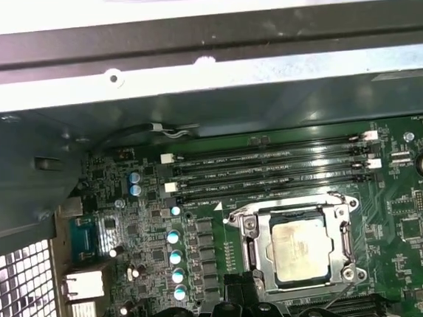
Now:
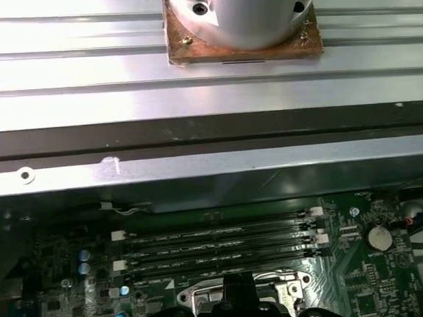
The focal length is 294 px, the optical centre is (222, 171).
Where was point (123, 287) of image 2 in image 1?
[174, 208]
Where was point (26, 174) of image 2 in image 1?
[115, 77]
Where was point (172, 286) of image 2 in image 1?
[220, 208]
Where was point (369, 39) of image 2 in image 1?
out of view
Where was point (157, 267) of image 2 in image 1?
[205, 189]
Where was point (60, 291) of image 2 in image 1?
[114, 211]
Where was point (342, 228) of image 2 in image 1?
[394, 153]
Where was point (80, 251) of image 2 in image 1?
[130, 174]
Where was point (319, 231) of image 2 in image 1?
[369, 156]
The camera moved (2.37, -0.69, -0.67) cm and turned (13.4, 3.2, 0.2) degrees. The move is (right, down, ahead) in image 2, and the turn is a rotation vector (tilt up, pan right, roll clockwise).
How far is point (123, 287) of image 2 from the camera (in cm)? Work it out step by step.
Same point in image 1: (174, 208)
Lens distortion: small
With the camera's turn undone = (174, 208) rotated by (-13.4, -3.2, -0.2) degrees = (154, 282)
Disparity in x = 154 - 123 = 31 px
Pixels from centre = 154 - 222 = -68 px
Depth = (focal length * move right - pixels from centre * move ahead) / disparity = (294 * 2.37 - (-68) * (-0.67)) / 31 = (696.78 - 45.56) / 31 = 651.22 / 31 = 21.0 cm
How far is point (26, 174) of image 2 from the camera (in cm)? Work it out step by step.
Same point in image 1: (115, 77)
Lens distortion: small
With the camera's turn undone = (115, 77) rotated by (-13.4, -3.2, -0.2) degrees = (101, 148)
Disparity in x = 101 - 26 = 75 px
Pixels from centre = 101 - 222 = -121 px
Depth = (focal length * move right - pixels from centre * move ahead) / disparity = (294 * 2.37 - (-121) * (-0.67)) / 75 = (696.78 - 81.07) / 75 = 615.71 / 75 = 8.2 cm
